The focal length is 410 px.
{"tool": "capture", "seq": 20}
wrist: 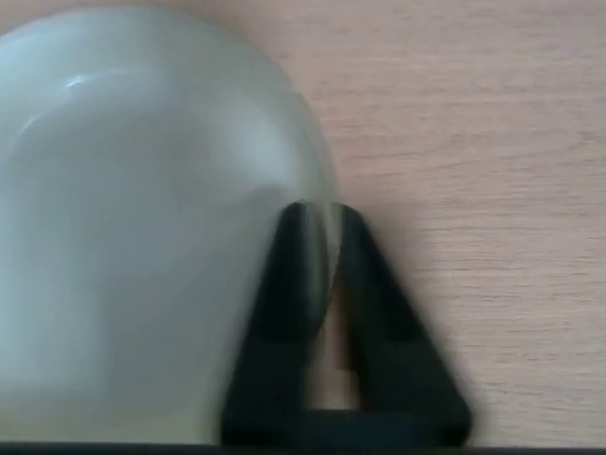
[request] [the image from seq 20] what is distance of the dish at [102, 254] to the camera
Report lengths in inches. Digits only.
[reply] 5.9
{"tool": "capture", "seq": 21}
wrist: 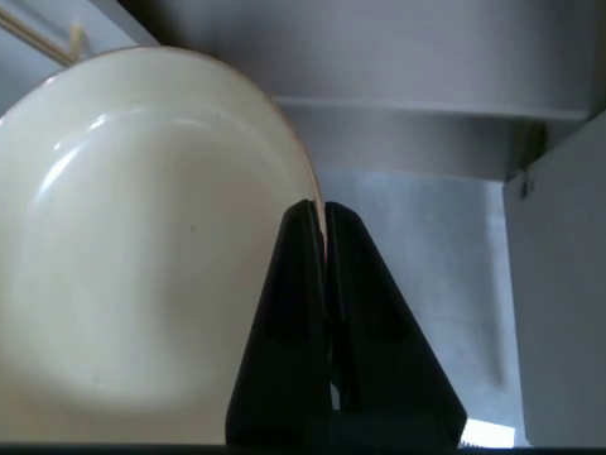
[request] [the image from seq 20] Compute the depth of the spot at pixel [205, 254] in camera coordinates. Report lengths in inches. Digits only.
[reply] 5.8
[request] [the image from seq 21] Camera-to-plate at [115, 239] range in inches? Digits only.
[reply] 6.4
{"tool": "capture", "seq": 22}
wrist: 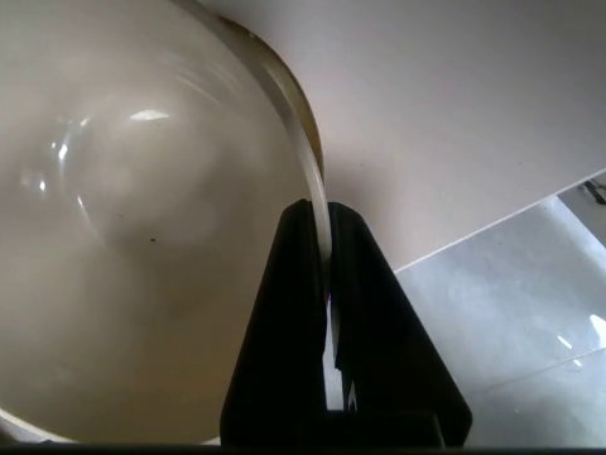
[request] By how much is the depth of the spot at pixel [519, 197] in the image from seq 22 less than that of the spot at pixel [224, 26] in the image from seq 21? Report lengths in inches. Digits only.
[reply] 11.8
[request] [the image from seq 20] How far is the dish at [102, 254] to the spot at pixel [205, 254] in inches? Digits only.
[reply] 1.5
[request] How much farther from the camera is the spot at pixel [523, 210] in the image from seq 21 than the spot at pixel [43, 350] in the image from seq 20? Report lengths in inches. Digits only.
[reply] 14.4
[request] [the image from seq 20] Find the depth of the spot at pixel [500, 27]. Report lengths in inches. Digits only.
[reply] 5.8
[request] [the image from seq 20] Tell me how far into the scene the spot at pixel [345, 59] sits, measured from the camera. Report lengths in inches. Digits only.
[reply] 5.7
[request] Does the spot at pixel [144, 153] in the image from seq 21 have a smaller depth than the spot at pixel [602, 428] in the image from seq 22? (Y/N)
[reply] Y
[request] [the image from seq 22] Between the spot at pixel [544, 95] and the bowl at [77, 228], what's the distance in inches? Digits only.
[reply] 7.2
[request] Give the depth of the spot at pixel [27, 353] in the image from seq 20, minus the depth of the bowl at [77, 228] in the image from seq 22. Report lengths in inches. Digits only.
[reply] -1.0
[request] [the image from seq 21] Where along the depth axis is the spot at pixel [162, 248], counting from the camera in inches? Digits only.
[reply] 6.3
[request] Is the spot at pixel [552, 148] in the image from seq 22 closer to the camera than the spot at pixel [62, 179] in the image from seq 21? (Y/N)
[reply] Y
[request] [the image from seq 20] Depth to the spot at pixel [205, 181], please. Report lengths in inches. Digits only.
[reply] 5.9
